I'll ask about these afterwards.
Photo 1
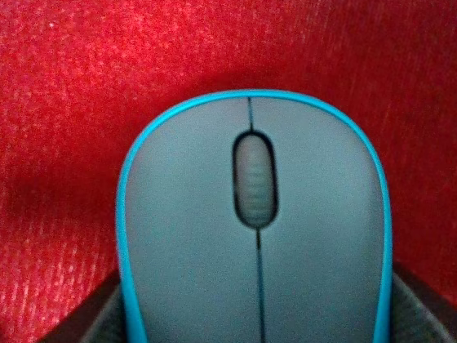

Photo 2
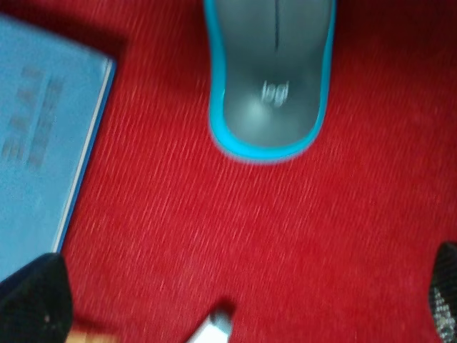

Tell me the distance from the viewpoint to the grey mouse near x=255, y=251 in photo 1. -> 99 millimeters.
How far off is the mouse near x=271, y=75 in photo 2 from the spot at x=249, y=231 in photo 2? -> 84 millimeters.
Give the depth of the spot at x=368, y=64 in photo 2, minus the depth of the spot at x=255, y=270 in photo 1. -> 115 millimeters.
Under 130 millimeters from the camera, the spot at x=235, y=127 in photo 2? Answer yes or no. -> No.
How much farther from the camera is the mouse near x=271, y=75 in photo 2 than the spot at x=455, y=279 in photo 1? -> 52 millimeters.
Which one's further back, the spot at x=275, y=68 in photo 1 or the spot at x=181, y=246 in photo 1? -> The spot at x=275, y=68 in photo 1.
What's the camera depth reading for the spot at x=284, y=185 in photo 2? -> 221 millimeters.
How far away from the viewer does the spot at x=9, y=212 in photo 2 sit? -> 203 millimeters.
